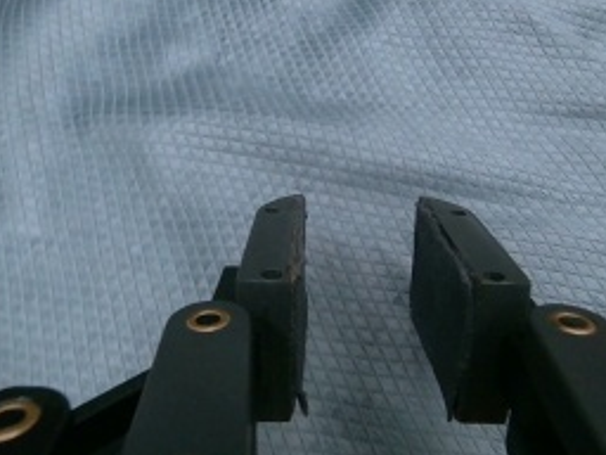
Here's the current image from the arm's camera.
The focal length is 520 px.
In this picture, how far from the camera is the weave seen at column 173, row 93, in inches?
5.3
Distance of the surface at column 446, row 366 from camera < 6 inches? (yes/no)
yes
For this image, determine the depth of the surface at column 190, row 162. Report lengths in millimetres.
127
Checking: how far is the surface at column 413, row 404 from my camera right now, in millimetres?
100
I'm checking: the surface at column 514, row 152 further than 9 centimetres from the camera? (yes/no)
yes
